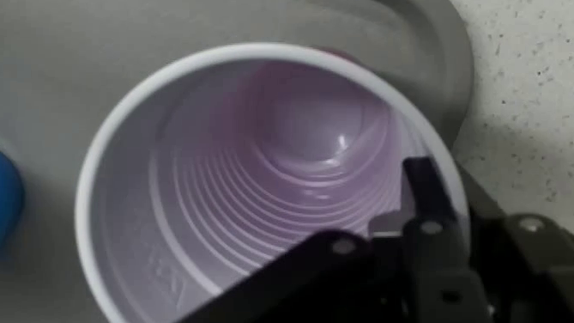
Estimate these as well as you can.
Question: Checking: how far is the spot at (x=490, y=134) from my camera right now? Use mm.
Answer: 304

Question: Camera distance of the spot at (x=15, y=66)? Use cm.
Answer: 30.2

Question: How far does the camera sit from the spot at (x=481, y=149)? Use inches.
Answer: 12.1

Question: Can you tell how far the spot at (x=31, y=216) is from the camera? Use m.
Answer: 0.337

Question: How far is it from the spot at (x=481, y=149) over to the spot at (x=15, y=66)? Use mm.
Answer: 229

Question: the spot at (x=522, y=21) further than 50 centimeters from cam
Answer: No.

